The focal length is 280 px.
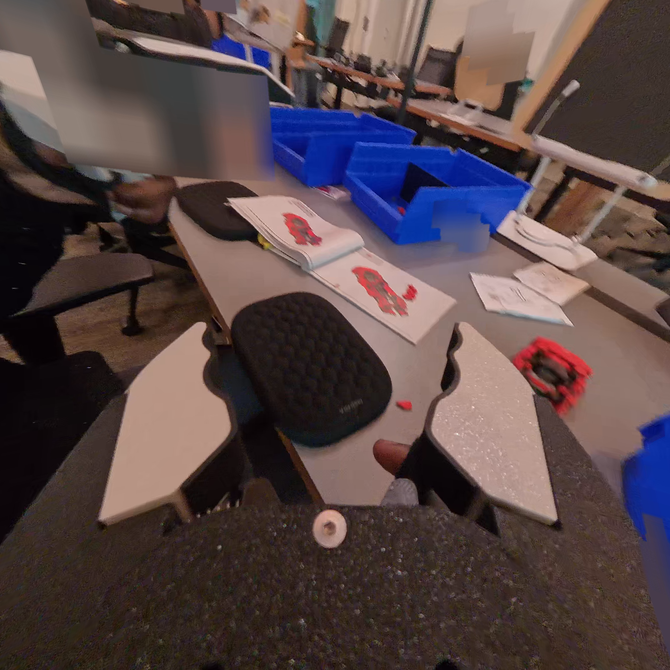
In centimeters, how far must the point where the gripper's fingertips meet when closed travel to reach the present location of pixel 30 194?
22.7

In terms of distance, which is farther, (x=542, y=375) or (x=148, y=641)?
(x=542, y=375)

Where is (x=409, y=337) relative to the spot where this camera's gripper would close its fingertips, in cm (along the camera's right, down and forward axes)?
(9.3, 1.3, 20.2)

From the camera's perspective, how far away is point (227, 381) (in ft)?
0.873

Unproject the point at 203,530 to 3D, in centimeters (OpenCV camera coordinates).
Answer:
(-2.3, 3.4, 4.9)

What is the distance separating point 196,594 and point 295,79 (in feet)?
3.616

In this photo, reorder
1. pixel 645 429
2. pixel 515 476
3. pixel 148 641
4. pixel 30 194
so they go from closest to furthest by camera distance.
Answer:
pixel 148 641 → pixel 515 476 → pixel 30 194 → pixel 645 429

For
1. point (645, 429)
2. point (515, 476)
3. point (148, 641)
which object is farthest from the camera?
point (645, 429)

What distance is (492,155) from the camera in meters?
1.696

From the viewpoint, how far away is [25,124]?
0.105 metres

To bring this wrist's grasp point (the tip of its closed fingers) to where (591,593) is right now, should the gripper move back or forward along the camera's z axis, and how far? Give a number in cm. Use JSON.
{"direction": "back", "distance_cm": 9.8}

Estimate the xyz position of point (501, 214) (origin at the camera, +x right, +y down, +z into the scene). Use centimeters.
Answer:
(33.0, -23.9, 55.8)

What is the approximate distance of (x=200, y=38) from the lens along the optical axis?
750mm

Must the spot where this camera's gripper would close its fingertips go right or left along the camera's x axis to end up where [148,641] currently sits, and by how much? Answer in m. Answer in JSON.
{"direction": "left", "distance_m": 0.024}

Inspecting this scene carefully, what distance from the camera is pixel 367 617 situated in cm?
4.0

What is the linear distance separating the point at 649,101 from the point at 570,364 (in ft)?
1.527

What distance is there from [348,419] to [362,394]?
0.029 meters

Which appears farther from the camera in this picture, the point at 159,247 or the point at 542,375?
the point at 159,247

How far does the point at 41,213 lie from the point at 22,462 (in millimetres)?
198

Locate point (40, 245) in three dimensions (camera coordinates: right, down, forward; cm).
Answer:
(-24.6, -7.5, 23.5)

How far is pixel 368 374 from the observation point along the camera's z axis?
0.278m

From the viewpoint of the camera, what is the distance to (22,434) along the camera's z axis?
0.242 m

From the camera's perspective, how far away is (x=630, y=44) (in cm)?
44.2

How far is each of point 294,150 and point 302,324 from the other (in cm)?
62.2

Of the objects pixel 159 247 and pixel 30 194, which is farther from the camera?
pixel 159 247

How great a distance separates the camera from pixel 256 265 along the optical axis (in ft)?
1.311

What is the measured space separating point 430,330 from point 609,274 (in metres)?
0.482
